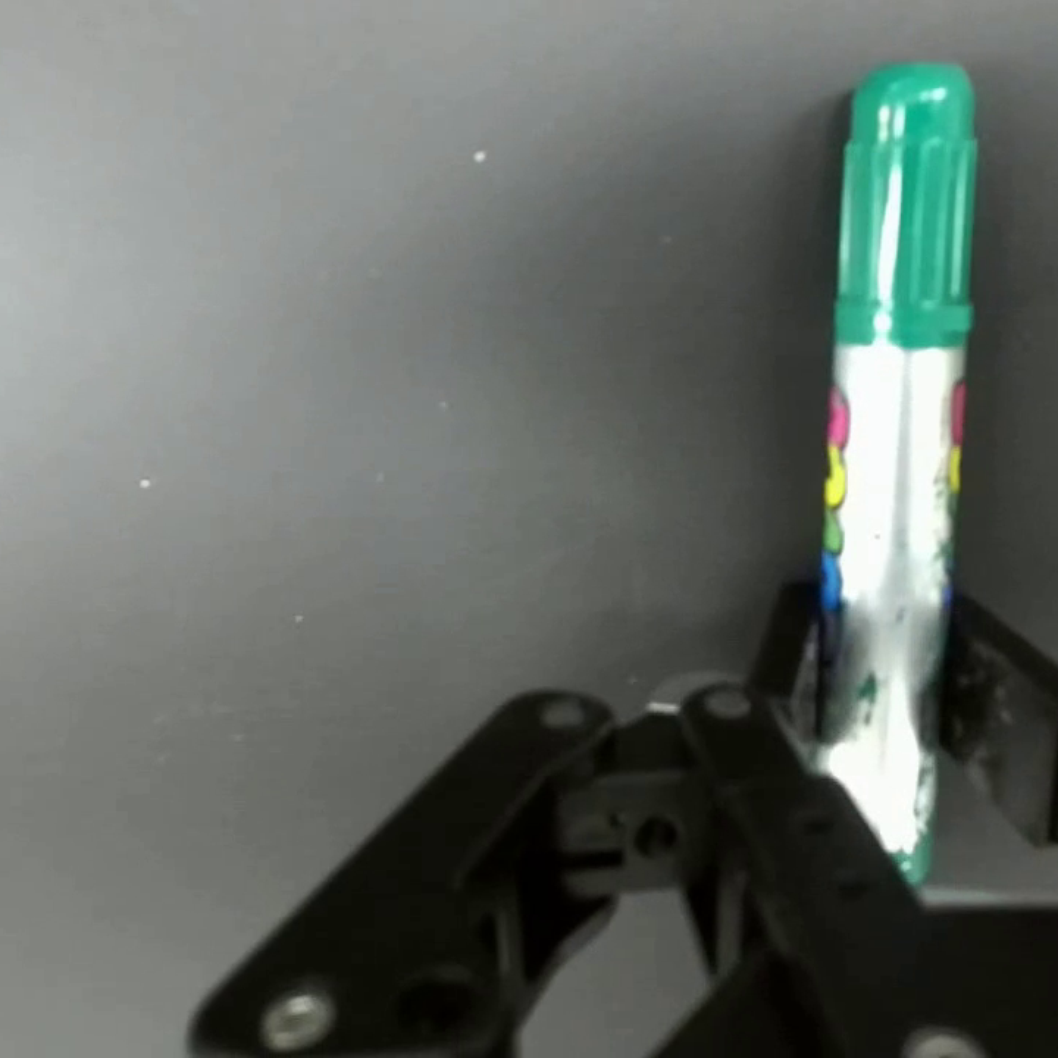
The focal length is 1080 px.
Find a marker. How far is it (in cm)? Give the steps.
Position in the image: (892, 443)
Opposite edges: (828, 468), (958, 476)
Size in pixels = √((958 - 828)² + (476 - 468)²) = 130 px
Actual size ≈ 1.8 cm
Depth = focal length · actual size / size in pixels = 1080 · 1.8 / 130 = 15.0 cm
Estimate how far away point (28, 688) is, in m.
0.17
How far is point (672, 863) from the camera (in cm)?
12.2
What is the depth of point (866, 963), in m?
0.08
